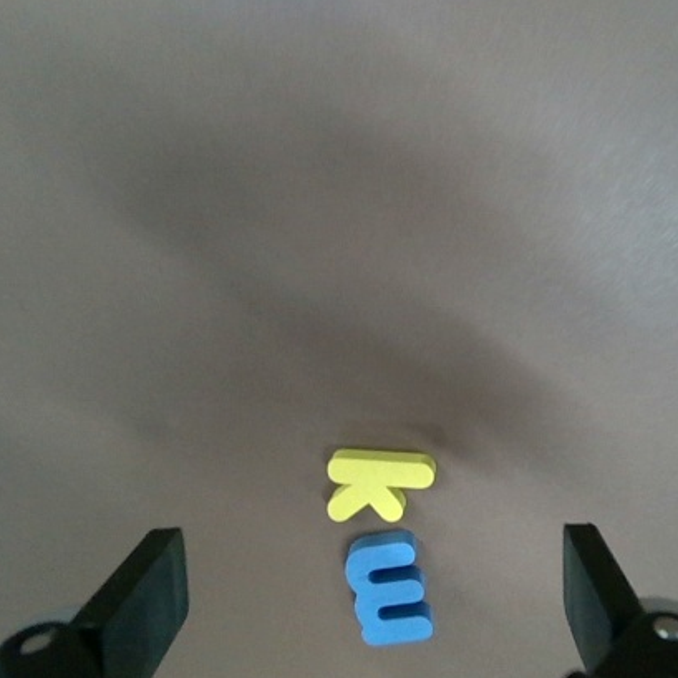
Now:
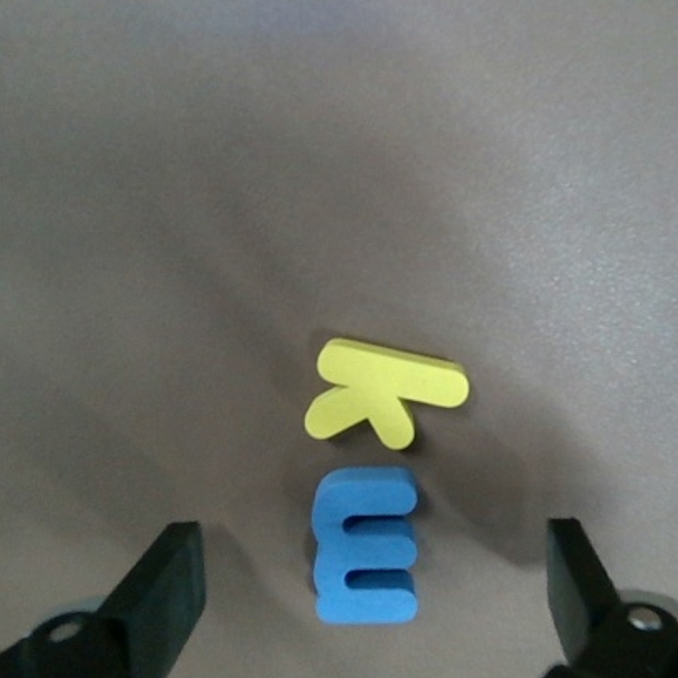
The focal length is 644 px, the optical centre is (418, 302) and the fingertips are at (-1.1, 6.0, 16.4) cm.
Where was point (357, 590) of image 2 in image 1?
[388, 621]
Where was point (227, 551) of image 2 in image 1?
[292, 605]
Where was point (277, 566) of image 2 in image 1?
[329, 611]
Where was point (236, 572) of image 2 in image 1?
[302, 619]
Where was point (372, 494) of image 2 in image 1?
[385, 554]
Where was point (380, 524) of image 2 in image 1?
[396, 573]
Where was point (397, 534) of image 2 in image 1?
[408, 579]
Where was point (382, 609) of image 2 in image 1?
[408, 631]
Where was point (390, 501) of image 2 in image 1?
[398, 556]
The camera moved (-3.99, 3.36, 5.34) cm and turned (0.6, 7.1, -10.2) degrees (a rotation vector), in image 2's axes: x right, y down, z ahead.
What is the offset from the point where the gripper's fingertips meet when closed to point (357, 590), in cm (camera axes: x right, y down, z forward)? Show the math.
Same point in image 1: (388, 621)
Lens distortion: small
Without the rotation = (388, 621) rotated by (-0.6, -7.1, 10.2) degrees = (249, 618)
Disparity in x = 249 - 357 = -108 px
Pixels from centre = 249 - 418 = -169 px
Depth = (focal length * move right - pixels from centre * move ahead) / disparity = (644 * (-3.99) - (-169) * 5.34) / (-108) = (-2569.56 - (-902.46)) / (-108) = -1667.1 / (-108) = 15.4 cm
Right of the camera = (x - centre x) * depth / focal length = (357 - 418) * 15.4 / 644 = -1.5 cm
Down from the camera = (y - centre y) * depth / focal length = (590 - 302) * 15.4 / 644 = 6.9 cm
From the fingertips = (right, down, depth) - fingertips = (-1.5, 6.9, 15.4) - (-1.1, 6.0, 16.4) = (-0.4, 0.9, -1.0) cm
If I closed now, would that point be between the fingertips? yes
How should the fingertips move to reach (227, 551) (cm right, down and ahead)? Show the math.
Same point in image 1: (292, 605)
Lens distortion: small
Without the rotation = (292, 605) rotated by (-0.6, -7.1, 10.2) degrees = (151, 589)
Disparity in x = 151 - 227 = -76 px
Pixels from centre = 151 - 418 = -267 px
Depth = (focal length * move right - pixels from centre * move ahead) / disparity = (644 * (-3.99) - (-267) * 5.34) / (-76) = (-2569.56 - (-1425.78)) / (-76) = -1143.78 / (-76) = 15.0 cm
Right of the camera = (x - centre x) * depth / focal length = (227 - 418) * 15.0 / 644 = -4.4 cm
Down from the camera = (y - centre y) * depth / focal length = (551 - 302) * 15.0 / 644 = 5.8 cm
From the fingertips = (right, down, depth) - fingertips = (-4.4, 5.8, 15.0) - (-1.1, 6.0, 16.4) = (-3.3, -0.2, -1.4) cm
If I closed now, would that point be between the fingertips? maybe
